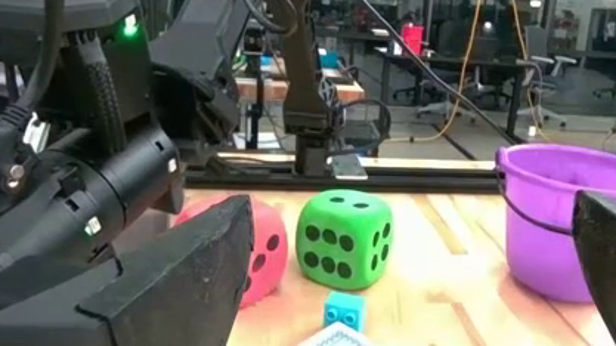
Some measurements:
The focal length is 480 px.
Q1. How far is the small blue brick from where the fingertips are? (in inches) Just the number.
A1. 12

